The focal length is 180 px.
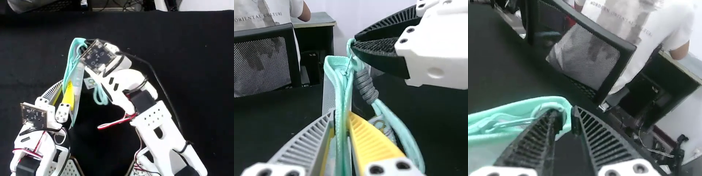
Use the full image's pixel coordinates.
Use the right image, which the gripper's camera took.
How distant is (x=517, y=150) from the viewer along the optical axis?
0.085m

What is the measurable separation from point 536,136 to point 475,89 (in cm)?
36.2

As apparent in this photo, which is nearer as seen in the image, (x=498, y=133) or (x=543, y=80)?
(x=498, y=133)

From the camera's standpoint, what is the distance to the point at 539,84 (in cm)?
48.8

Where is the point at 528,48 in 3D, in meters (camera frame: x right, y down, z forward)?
(-0.184, -0.127, 0.590)

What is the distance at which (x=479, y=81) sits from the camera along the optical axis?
0.412 m

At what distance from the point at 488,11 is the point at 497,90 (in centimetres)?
40.9

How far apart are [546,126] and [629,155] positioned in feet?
0.166

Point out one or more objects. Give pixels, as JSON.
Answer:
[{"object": "mesh office chair", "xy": [580, 53]}, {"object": "pouch", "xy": [508, 113]}]

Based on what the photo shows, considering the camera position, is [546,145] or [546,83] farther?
[546,83]

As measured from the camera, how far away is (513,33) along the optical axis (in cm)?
62.1

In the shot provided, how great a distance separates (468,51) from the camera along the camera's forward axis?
47.0cm

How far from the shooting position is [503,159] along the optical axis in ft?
0.260

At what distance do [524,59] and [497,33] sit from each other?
5.44 inches

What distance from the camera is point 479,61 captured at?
1.510 feet

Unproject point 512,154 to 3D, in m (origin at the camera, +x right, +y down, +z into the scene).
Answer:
(-0.033, 0.030, 0.082)

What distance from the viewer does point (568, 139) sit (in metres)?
0.397

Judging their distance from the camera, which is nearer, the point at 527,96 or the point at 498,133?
the point at 498,133
